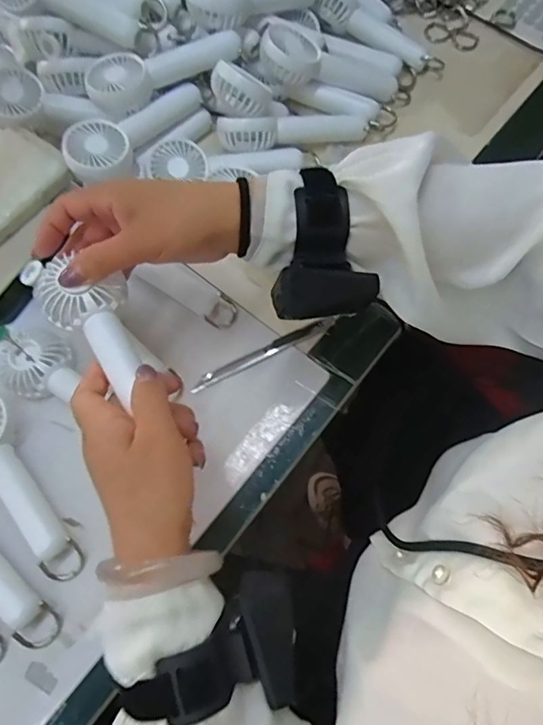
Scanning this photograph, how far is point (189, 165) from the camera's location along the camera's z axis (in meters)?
0.47

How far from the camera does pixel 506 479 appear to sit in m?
0.24

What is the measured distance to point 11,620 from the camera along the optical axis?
13.77 inches

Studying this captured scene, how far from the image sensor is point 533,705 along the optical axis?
188mm

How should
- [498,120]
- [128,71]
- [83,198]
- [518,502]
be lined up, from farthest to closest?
[498,120] > [128,71] > [83,198] > [518,502]

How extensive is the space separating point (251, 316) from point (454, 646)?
299mm

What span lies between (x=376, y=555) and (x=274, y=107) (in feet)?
1.41

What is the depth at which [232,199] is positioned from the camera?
0.32 metres

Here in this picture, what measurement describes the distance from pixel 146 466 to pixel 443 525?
16.6cm

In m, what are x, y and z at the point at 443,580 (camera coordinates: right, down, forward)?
(0.089, 0.112, 0.256)

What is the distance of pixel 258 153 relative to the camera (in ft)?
1.55

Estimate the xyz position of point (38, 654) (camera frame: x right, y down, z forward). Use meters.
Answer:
(-0.166, 0.209, 0.358)

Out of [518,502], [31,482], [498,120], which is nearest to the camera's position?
[518,502]

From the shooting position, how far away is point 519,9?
0.57 m

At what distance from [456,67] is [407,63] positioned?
60 millimetres

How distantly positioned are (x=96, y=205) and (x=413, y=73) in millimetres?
398

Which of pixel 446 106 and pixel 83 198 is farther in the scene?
pixel 446 106

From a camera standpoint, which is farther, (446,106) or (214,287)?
(446,106)

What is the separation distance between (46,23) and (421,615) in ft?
1.83

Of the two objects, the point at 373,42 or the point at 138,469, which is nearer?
the point at 138,469

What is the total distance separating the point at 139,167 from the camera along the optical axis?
47.2 centimetres

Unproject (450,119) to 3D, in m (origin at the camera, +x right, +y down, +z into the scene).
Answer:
(0.188, -0.254, 0.515)

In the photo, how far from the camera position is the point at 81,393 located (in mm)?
321
